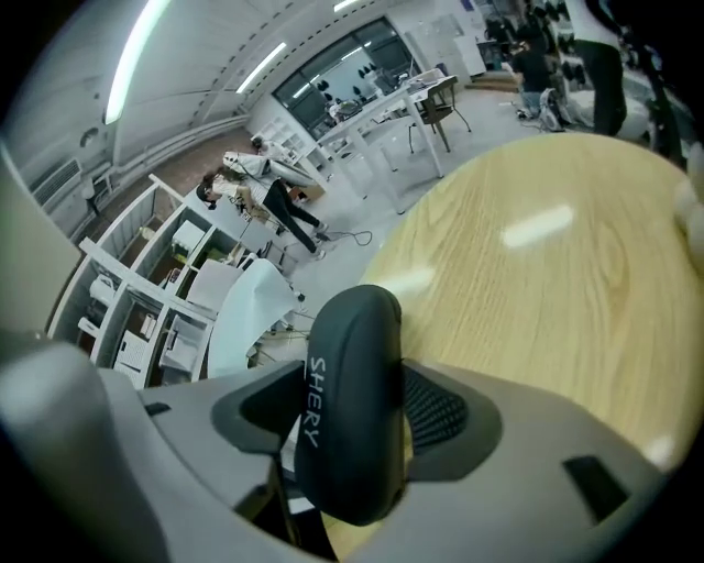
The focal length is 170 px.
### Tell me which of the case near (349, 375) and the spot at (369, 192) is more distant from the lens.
spot at (369, 192)

